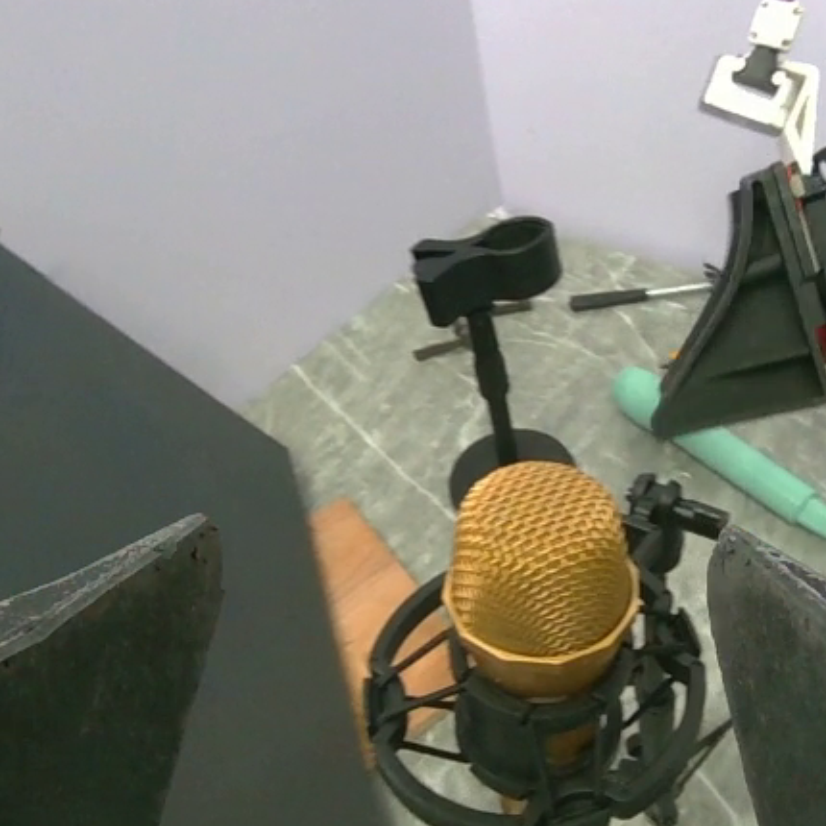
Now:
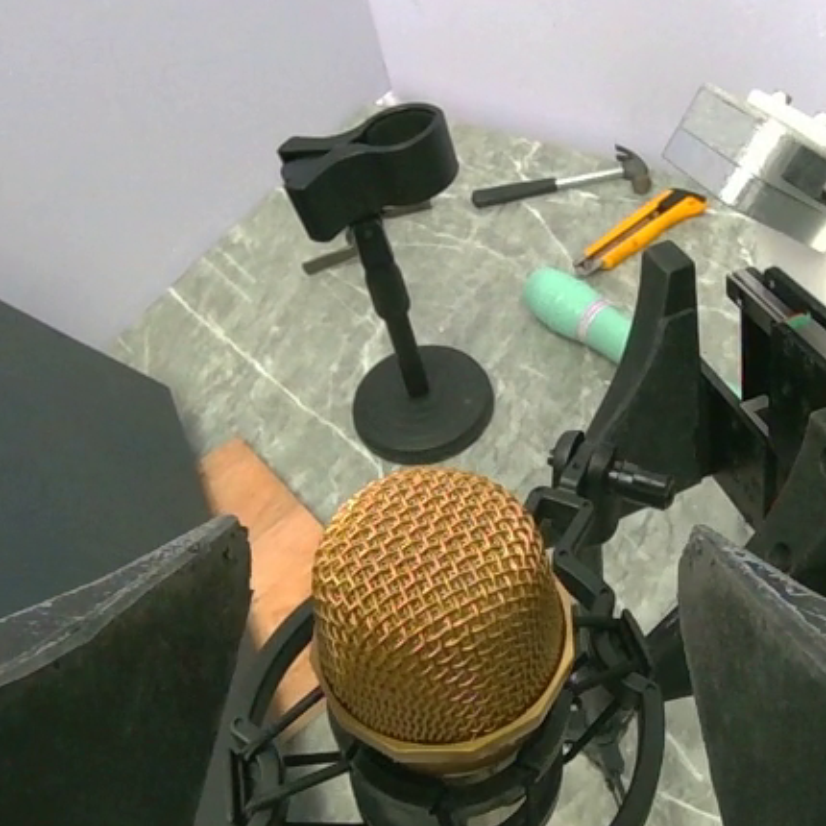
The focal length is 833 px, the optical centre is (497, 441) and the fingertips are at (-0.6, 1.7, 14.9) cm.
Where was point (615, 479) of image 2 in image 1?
[679, 513]
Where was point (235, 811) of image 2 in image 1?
[369, 726]
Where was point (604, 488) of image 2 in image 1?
[669, 520]
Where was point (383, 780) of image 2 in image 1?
[487, 695]
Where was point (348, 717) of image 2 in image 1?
[470, 634]
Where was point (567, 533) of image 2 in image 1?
[638, 550]
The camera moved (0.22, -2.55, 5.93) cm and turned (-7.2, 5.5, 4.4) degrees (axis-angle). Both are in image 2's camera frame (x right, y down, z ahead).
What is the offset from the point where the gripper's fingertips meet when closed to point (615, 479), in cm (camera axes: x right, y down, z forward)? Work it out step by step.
Match in image 1: (679, 513)
Lens distortion: small
Corrected for the turn = (679, 513) rotated by (7.2, -5.5, -4.4) degrees = (597, 397)
Disparity in y = 397 - 479 = -82 px
Pixels from centre = 397 - 441 = -44 px
Depth = (focal length · move down - pixels from centre · move ahead) / disparity = (833 · (-2.55) - (-44) · 5.93) / (-82) = (-2124.15 - (-260.92)) / (-82) = -1863.23 / (-82) = 22.7 cm
Right of the camera = (x - centre x) · depth / focal length = (615 - 497) · 22.7 / 833 = 3.2 cm
Down from the camera = (y - centre y) · depth / focal length = (479 - 441) · 22.7 / 833 = 1.0 cm
Offset = (right, down, depth) - fingertips = (3.2, 1.0, 22.7) - (-0.6, 1.7, 14.9) = (3.8, -0.7, 7.8) cm
Would closing now pinch that exact spot? no
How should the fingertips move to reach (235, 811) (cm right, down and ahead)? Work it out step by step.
Match in image 1: (369, 726)
Lens distortion: small
Corrected for the turn = (369, 726) rotated by (7.2, -5.5, -4.4) degrees = (310, 629)
Disparity in y = 629 - 811 = -182 px
Pixels from centre = 629 - 441 = 188 px
Depth = (focal length · move down - pixels from centre · move ahead) / disparity = (833 · (-2.55) - 188 · 5.93) / (-182) = (-2124.15 - 1114.84) / (-182) = -3238.99 / (-182) = 17.8 cm
Right of the camera = (x - centre x) · depth / focal length = (235 - 497) · 17.8 / 833 = -5.6 cm
Down from the camera = (y - centre y) · depth / focal length = (811 - 441) · 17.8 / 833 = 7.9 cm
Offset = (right, down, depth) - fingertips = (-5.6, 7.9, 17.8) - (-0.6, 1.7, 14.9) = (-5.0, 6.2, 2.9) cm
Would closing now pinch that exact spot? no
